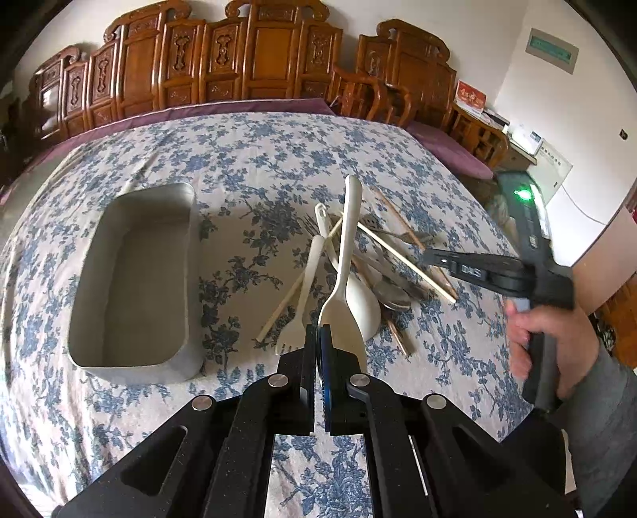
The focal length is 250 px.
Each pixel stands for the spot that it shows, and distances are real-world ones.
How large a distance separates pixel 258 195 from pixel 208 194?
7.6 centimetres

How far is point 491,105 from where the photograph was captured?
4.061 ft

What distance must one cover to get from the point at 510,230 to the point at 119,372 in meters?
2.05

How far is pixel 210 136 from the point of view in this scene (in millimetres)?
432

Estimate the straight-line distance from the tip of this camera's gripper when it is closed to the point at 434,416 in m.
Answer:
0.08

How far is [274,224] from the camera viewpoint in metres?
0.30

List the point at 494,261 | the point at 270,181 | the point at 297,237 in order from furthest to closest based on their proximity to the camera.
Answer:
1. the point at 270,181
2. the point at 297,237
3. the point at 494,261

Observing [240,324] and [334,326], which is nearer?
[334,326]

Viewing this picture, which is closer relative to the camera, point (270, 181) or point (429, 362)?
point (429, 362)

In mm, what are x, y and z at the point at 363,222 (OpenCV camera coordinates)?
(63, -67, 330)

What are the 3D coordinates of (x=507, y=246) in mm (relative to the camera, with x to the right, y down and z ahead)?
(385, -50, 390)

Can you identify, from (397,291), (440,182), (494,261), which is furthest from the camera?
(440,182)

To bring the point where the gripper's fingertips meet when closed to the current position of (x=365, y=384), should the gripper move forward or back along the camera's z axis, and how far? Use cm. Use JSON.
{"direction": "back", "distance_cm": 5.6}

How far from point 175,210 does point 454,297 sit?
1.198 feet

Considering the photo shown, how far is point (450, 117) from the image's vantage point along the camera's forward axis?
118.4 centimetres

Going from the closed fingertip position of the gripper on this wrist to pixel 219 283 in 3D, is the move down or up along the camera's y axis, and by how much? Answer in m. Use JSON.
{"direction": "up", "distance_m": 0.022}

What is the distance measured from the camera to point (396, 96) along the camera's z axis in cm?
74.2

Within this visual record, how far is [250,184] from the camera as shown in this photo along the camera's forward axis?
0.34m

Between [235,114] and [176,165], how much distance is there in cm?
28.9

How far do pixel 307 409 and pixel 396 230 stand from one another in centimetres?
30.7

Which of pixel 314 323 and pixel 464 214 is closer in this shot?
pixel 314 323

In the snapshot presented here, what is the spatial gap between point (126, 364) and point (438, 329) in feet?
1.07

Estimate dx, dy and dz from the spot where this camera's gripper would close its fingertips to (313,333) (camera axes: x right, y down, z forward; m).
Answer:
(-0.002, -0.006, -0.018)

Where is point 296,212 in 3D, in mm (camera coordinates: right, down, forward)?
(-30, -77, 319)

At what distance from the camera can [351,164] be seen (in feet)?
1.42

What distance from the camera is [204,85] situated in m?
0.84

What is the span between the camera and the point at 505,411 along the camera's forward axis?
0.19m
